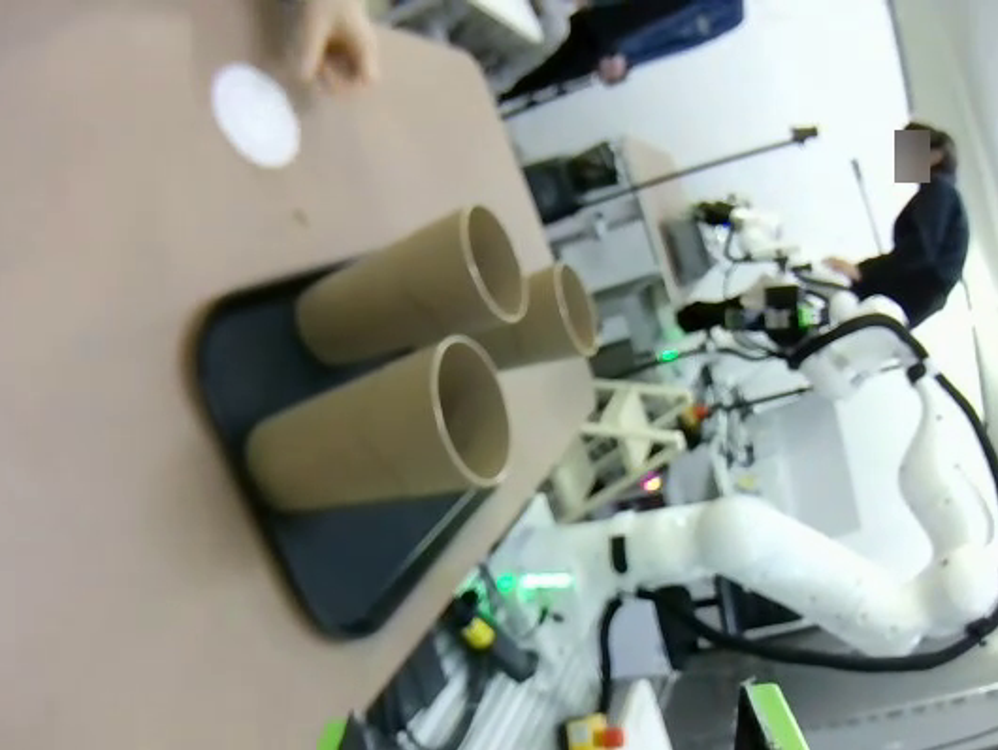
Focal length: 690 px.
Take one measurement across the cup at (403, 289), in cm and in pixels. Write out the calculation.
Physical size ≈ 16.8 cm
Edges: (296, 319), (516, 258)
Size in the image = √((516 − 296)² + (319 − 258)²) = 228 px
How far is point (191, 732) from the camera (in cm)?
34.8
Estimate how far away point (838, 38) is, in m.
2.270
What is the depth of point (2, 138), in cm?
28.7
